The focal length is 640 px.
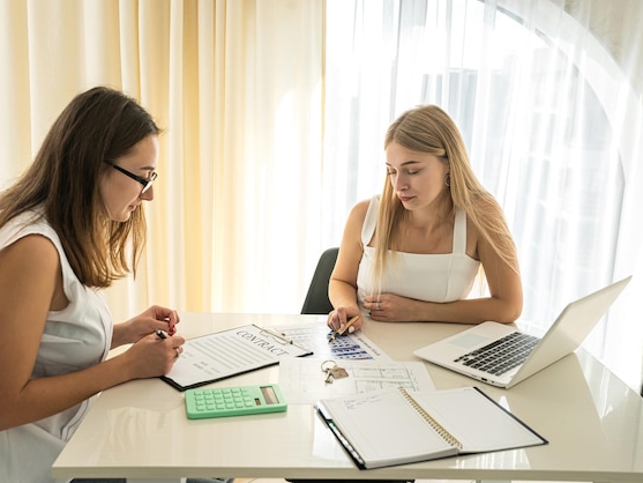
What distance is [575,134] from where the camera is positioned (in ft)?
8.95

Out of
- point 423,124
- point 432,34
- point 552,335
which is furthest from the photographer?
point 432,34

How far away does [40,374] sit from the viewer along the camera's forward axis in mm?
1371

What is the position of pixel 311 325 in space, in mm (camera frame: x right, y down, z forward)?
(-29, 233, 1774)

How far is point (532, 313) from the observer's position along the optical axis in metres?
2.91

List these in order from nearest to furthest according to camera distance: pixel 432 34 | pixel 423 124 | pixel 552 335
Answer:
1. pixel 552 335
2. pixel 423 124
3. pixel 432 34

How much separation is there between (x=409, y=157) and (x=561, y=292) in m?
1.31

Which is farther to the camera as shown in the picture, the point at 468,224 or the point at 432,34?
the point at 432,34

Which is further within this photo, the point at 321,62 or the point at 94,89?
the point at 321,62

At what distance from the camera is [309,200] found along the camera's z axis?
2833 mm

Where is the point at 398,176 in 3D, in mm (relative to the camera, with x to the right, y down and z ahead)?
(241, -203, 1979)

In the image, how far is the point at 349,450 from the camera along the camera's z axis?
1.11m

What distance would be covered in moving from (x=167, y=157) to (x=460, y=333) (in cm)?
160

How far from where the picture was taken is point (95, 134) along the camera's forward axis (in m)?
1.37

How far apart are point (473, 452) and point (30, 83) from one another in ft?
7.97

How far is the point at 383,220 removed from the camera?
208 centimetres

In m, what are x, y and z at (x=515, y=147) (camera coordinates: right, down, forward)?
(0.84, -0.41, 2.74)

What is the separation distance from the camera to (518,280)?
195 cm

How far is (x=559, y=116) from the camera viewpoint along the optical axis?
271 centimetres

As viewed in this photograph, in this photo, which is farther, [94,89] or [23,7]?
[23,7]

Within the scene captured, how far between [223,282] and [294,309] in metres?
0.35

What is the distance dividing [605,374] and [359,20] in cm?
179

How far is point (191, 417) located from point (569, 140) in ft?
7.09
